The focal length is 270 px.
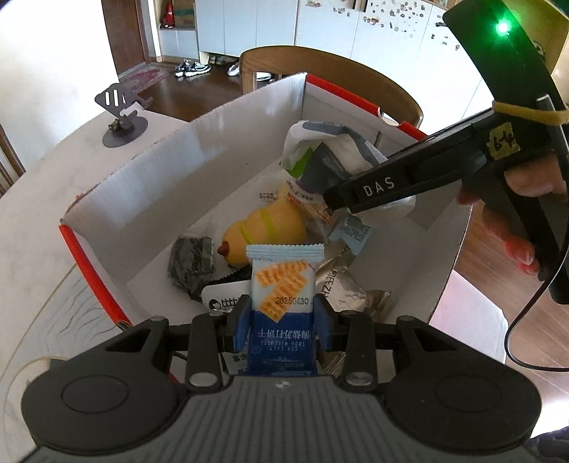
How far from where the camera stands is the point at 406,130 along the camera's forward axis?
0.22 metres

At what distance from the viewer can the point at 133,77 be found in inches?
79.53

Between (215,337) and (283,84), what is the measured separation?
249mm

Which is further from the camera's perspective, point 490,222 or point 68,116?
point 68,116

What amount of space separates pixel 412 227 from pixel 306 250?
0.635 ft

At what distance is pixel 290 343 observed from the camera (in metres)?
0.13

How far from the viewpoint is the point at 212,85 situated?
1.91 metres

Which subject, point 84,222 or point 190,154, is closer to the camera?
point 84,222

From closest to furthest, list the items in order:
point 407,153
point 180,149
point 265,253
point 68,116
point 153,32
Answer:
point 407,153 → point 265,253 → point 180,149 → point 68,116 → point 153,32

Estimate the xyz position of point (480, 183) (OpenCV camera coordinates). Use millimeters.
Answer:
(103, -28, 108)

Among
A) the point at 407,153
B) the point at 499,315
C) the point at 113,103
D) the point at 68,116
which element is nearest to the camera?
the point at 407,153

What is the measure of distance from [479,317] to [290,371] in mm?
246

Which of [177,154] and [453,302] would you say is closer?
[177,154]

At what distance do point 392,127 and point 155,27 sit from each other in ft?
9.73

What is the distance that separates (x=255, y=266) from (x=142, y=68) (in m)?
3.08

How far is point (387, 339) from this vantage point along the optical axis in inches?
3.48

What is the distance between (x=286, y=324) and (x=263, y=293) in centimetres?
2.1

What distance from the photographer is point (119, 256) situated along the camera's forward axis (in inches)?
7.93

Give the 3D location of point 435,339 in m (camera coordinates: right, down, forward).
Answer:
(0.052, 0.034, 0.075)

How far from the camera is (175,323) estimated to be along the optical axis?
0.21 m

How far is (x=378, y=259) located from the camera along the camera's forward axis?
0.26m

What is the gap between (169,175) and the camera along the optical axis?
0.20m

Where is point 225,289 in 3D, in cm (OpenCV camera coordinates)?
(-3.9, 3.6, 18.2)
